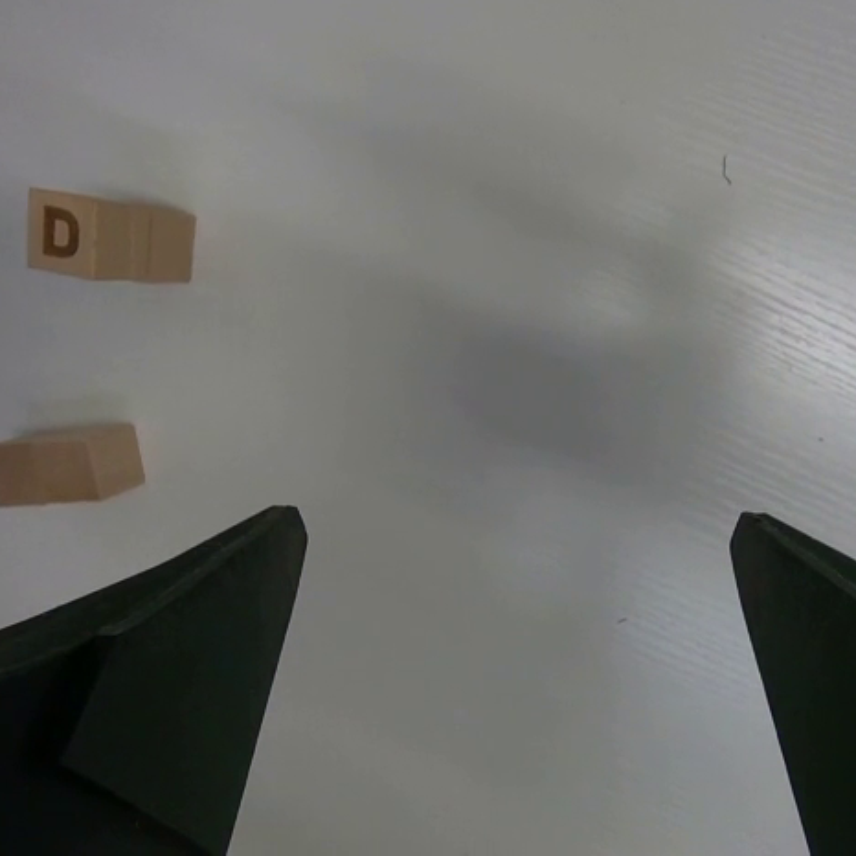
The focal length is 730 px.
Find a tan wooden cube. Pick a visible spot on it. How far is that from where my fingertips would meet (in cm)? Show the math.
Where the fingertips would meet: at (512, 529), depth ≈ 14.9 cm
Tan wooden cube: at (68, 465), depth ≈ 32.3 cm
Ahead = object depth - fingertip depth = 32.3 - 14.9 = 17.4 cm
Right of the fingertips ≈ -20.4 cm
Down from the fingertips ≈ -0.3 cm
Total distance = √(ahead² + right² + down²) = √(17.4² + (-20.4)² + (-0.3)²) = 26.8 cm
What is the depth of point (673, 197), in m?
0.279
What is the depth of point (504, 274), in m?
0.297
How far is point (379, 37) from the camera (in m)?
0.287
